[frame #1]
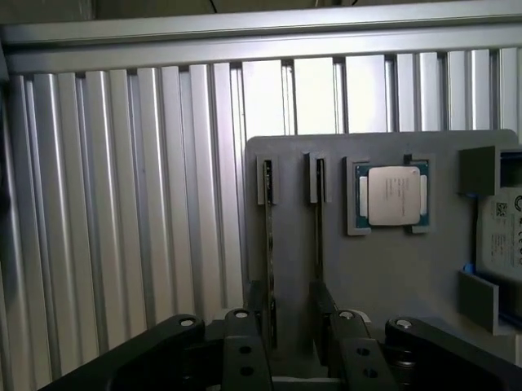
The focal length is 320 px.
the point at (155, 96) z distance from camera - 25 centimetres
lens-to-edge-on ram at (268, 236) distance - 24 centimetres
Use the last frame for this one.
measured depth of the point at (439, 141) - 24 centimetres
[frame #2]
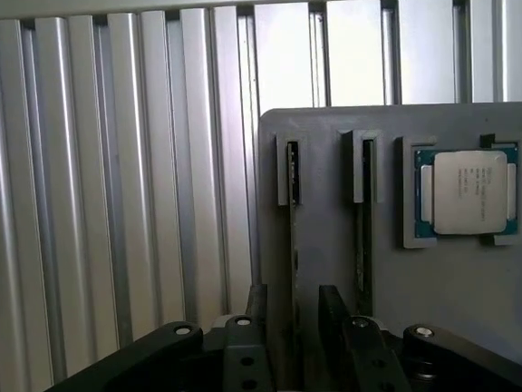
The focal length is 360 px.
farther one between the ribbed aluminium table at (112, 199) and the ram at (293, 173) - The ribbed aluminium table
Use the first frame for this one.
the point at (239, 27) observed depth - 24 centimetres
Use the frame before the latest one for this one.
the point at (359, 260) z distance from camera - 25 centimetres
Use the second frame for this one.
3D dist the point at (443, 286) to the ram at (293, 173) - 11 centimetres
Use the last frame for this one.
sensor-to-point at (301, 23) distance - 20 centimetres
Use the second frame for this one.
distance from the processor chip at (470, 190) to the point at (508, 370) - 12 centimetres
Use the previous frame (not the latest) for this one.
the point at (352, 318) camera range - 11 centimetres
